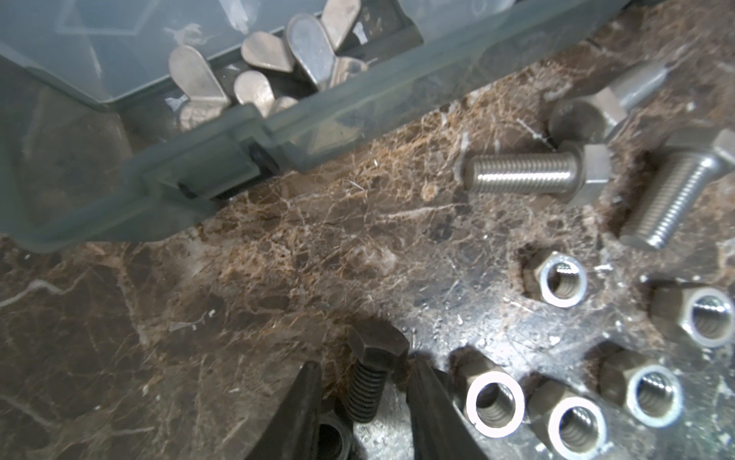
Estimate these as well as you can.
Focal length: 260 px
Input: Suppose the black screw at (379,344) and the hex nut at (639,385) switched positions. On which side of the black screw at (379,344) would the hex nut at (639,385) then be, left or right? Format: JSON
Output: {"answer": "left"}
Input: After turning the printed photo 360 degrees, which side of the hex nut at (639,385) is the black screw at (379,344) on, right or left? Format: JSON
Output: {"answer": "left"}
